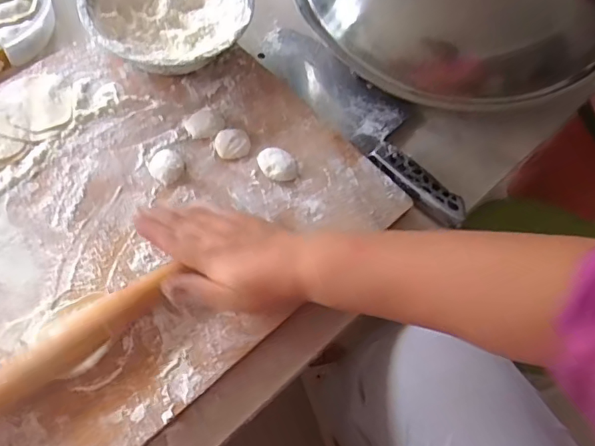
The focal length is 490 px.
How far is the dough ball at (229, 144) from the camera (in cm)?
46.9
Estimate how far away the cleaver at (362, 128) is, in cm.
51.5
